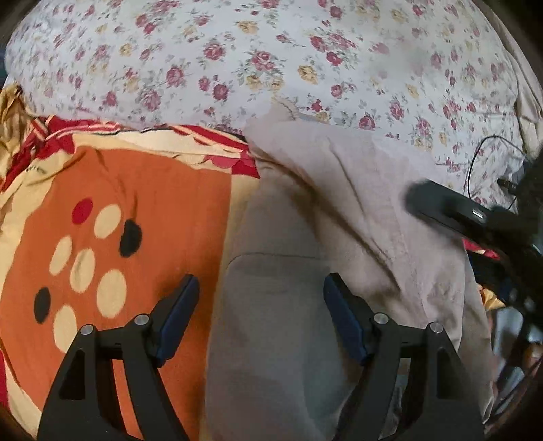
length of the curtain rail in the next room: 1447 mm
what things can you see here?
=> gripper fingers, greyish cloth, orange patterned fabric, flowery fabric
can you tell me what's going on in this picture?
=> dark gripper fingers are positioned over a crumpled greyish cloth, with orange dotted fabric and a flowery fabric around it.
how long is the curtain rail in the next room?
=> 1447 mm
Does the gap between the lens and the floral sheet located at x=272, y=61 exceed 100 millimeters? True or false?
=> True
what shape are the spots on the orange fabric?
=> round or oval dots
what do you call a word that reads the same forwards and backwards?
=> it's called a palindrome.
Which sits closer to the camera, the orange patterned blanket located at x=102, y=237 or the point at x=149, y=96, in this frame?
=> The orange patterned blanket located at x=102, y=237
